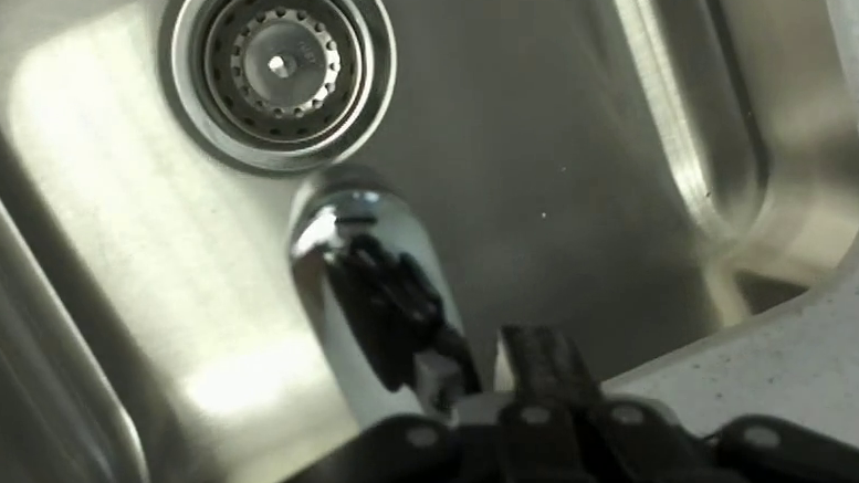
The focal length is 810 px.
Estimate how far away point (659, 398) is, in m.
0.318
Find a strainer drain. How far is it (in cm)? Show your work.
Pixel: (281, 35)
Edges: (186, 116), (378, 1)
Apparent size = sqrt((378 - 186)**2 + (116 - 1)**2) = 224 px
True size ~ 11.7 cm
Depth = focal length * true size / apparent size = 810 * 11.7 / 224 = 42.3 cm
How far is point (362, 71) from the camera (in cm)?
43.3
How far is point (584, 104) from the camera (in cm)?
43.2
